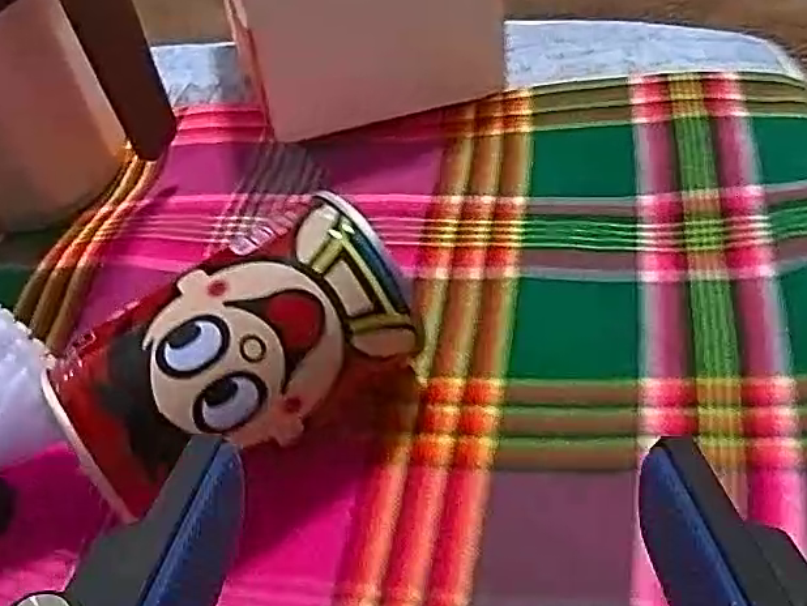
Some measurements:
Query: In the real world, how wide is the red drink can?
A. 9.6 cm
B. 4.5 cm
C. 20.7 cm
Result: B
